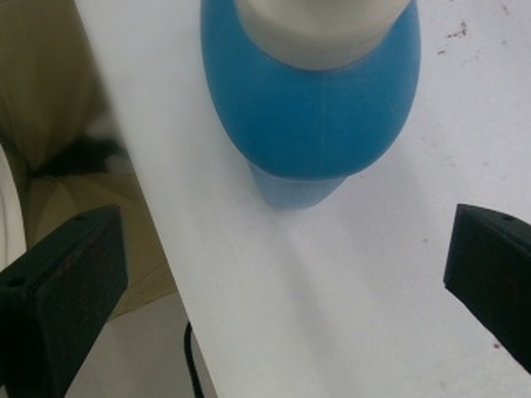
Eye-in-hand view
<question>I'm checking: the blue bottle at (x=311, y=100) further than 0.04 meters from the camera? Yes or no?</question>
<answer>Yes</answer>
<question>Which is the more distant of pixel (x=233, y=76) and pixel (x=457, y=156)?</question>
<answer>pixel (x=457, y=156)</answer>
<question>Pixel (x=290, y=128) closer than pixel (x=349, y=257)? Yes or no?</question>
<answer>Yes</answer>
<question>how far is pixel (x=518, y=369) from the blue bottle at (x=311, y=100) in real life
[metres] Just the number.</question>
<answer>0.254</answer>
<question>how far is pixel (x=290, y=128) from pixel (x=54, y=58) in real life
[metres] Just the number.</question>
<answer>0.403</answer>
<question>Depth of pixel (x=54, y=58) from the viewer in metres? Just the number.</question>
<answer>0.378</answer>
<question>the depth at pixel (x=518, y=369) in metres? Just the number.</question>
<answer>0.233</answer>
